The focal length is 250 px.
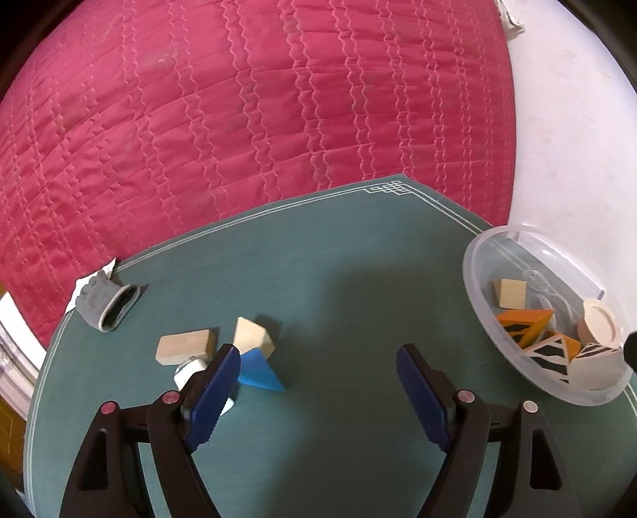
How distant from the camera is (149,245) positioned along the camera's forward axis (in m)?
0.41

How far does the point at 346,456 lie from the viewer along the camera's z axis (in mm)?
124

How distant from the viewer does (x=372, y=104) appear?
1.270 feet

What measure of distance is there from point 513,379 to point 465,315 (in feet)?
0.24

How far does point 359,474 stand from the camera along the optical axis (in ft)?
0.37

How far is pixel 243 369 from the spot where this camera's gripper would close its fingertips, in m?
0.06

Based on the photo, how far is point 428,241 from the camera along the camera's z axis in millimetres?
283

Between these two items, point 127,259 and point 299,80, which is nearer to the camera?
point 299,80

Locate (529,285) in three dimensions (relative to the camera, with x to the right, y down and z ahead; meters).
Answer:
(0.224, 0.006, 0.192)

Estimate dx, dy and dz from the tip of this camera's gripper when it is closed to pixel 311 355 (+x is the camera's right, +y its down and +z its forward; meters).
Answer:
(-0.007, 0.025, 0.058)

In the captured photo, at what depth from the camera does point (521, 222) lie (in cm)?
64.2

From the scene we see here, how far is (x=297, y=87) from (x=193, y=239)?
1.089 ft

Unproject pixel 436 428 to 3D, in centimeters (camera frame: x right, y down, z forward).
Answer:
(4.0, 5.1, 6.6)

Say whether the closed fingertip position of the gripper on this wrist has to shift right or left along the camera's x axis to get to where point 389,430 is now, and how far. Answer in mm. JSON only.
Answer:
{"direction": "right", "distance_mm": 45}

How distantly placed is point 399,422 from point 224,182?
1.461ft

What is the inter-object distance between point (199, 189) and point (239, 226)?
0.378ft

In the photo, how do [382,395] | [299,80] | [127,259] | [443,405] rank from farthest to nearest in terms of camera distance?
[127,259], [299,80], [382,395], [443,405]

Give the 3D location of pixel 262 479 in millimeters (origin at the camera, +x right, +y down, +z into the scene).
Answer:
(-37, 127, 116)

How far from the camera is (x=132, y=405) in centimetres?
15.8

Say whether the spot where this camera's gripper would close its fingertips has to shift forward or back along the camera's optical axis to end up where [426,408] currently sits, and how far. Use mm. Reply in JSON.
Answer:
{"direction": "back", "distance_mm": 53}

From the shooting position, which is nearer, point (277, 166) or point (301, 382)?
point (301, 382)

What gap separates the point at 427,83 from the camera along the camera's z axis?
0.37m

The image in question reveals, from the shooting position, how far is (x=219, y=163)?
38.3cm

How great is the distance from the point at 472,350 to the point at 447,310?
4.7 centimetres

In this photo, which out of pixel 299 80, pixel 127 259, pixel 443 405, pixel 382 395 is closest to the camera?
pixel 443 405

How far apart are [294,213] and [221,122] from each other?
0.22 m

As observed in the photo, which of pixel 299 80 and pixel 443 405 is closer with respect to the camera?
pixel 443 405
